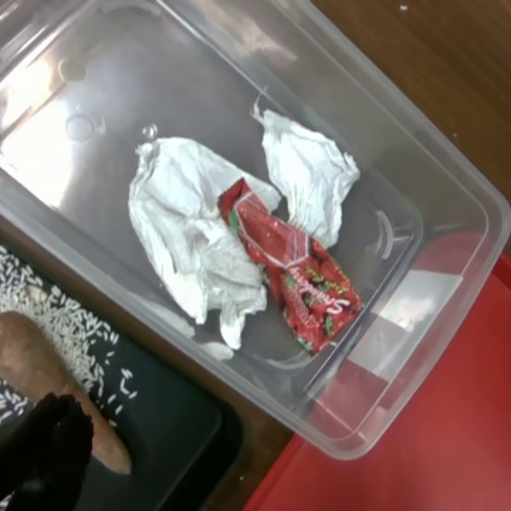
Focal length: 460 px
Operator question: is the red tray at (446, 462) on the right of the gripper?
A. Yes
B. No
A
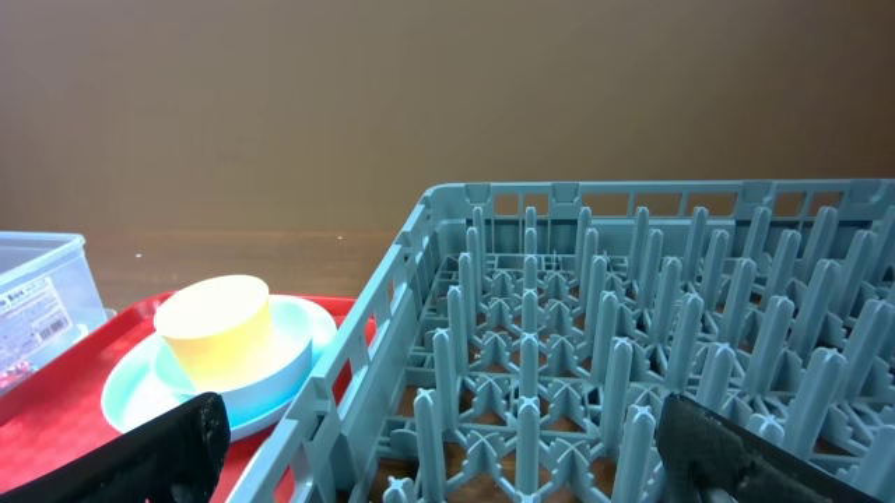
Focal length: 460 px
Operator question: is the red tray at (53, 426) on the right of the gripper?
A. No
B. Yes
A
